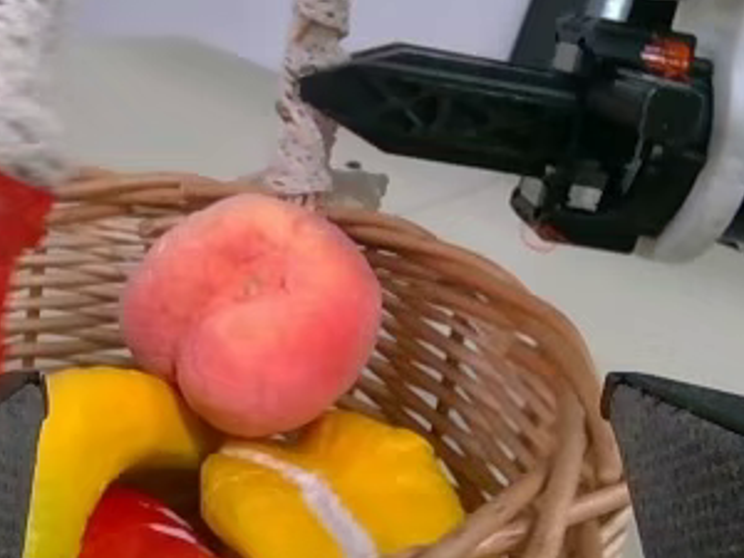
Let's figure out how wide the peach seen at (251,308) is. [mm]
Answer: 60 mm
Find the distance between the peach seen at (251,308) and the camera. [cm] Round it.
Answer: 24 cm
